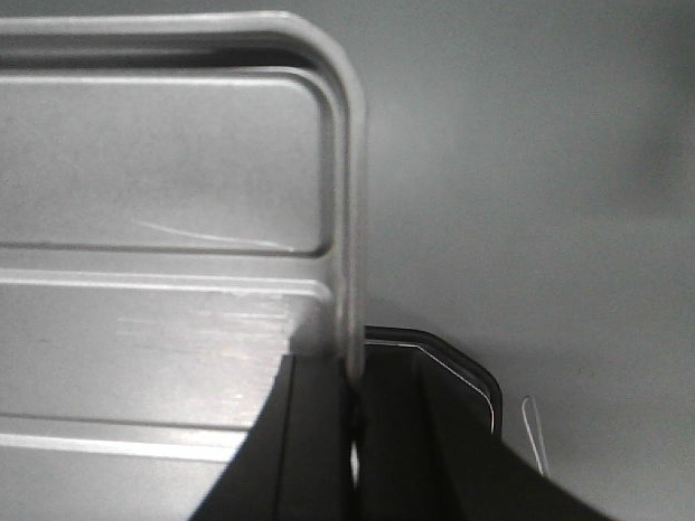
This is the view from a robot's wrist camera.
- Say which is more distant from the camera: the surface at (613, 44) or the surface at (210, 104).
- The surface at (613, 44) lies farther out.
- Which one is more distant from the lens: the surface at (296, 41) or the surface at (582, 66)?
- The surface at (582, 66), it's more distant.
- Please estimate how far the surface at (296, 41) lies from the surface at (157, 235). Report lengths in centimeters.
- Looks like 5.1cm.
- i need the depth for the surface at (157, 235)
Report lengths in centimeters.
- Its depth is about 12.0cm.
- Is the distance from the camera to the surface at (528, 286) smaller than the distance from the camera to the surface at (250, 338)?
- no
